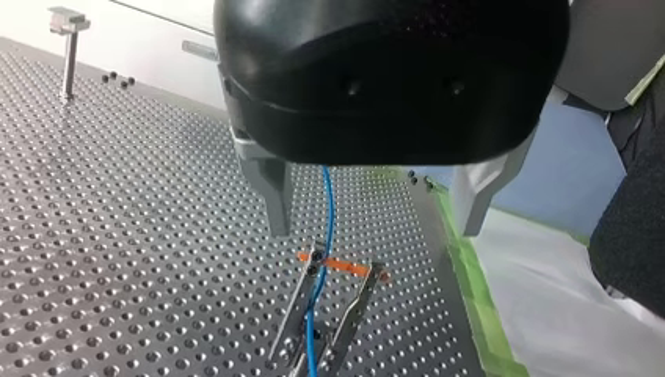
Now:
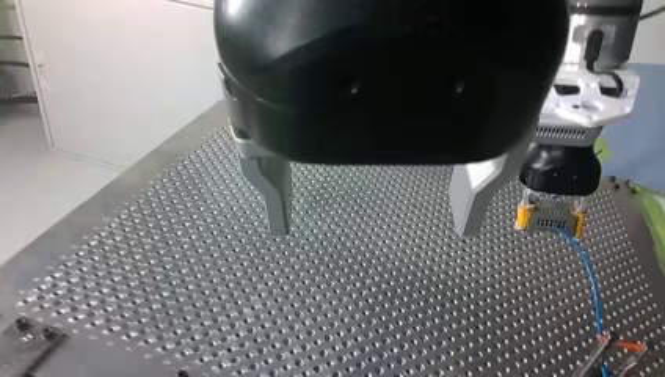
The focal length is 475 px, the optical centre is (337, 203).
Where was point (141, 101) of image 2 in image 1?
out of view
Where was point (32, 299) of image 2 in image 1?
out of view
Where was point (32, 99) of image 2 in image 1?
out of view
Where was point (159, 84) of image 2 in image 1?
out of view
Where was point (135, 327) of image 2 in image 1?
out of view
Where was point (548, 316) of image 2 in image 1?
hidden
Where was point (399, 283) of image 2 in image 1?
[99, 251]
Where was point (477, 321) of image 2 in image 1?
[207, 301]
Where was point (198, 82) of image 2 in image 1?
out of view
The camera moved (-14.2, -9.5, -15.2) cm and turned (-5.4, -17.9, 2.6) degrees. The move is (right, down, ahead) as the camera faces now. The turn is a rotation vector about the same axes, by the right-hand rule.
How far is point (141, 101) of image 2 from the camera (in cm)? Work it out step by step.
Match in image 1: out of view, so can't triangulate
Depth by eye ≈ 172.6 cm
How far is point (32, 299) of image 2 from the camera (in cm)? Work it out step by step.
Match in image 1: out of view, so can't triangulate
Depth by eye ≈ 50.0 cm
